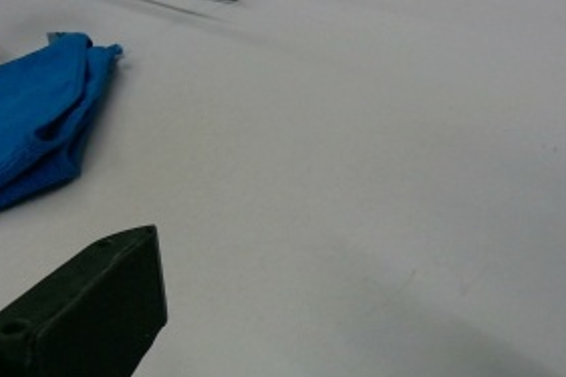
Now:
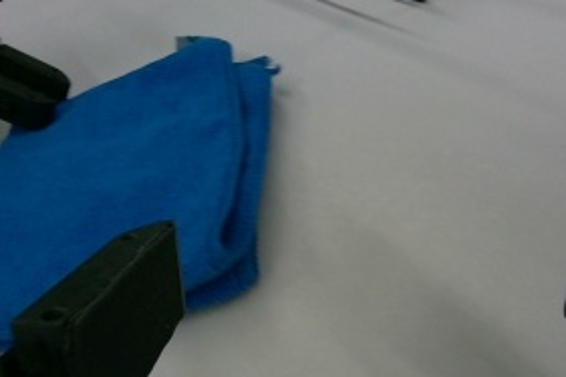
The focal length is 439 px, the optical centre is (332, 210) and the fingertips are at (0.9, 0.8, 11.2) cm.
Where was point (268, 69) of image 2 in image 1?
[115, 51]
